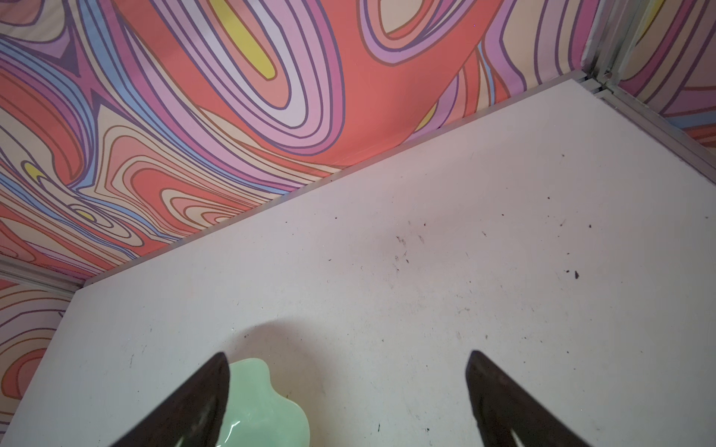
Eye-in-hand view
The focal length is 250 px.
<question>how about the surface at (586,383), is it farther than 50 centimeters from the camera</question>
<answer>no</answer>
<question>how about the surface at (356,225), is it farther than 90 centimeters from the camera</question>
<answer>no</answer>
<question>how about the surface at (162,376), is it farther than 20 centimeters from the camera</question>
<answer>yes</answer>
<question>how about the surface at (583,361), is it farther than 10 centimeters from the camera</question>
<answer>yes</answer>
<question>how about the surface at (452,363), is it farther than 10 centimeters from the camera</question>
<answer>yes</answer>
<question>how about the surface at (241,179), is it farther than 25 centimeters from the camera</question>
<answer>yes</answer>
<question>Find the distance between the surface at (587,98) and the camera. [cm]</question>
<answer>34.1 centimeters</answer>
